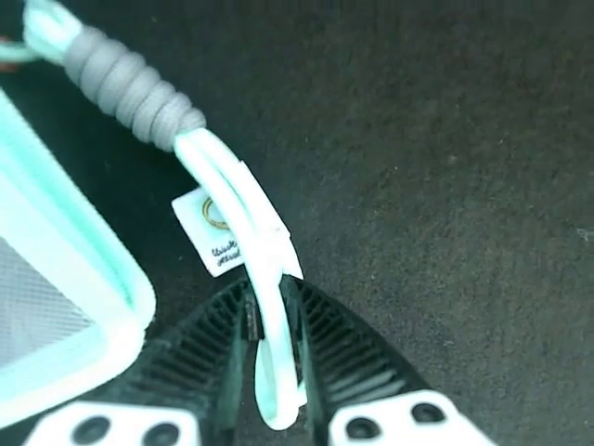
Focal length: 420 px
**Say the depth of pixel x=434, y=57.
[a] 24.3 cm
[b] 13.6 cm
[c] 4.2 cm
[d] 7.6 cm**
b

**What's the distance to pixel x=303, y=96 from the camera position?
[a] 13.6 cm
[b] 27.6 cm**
a

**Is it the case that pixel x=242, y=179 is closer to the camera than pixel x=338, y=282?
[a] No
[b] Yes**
b

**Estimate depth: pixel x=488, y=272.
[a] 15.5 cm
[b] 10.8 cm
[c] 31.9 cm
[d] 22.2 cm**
a

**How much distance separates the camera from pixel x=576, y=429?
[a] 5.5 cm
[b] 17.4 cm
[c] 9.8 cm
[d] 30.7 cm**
b

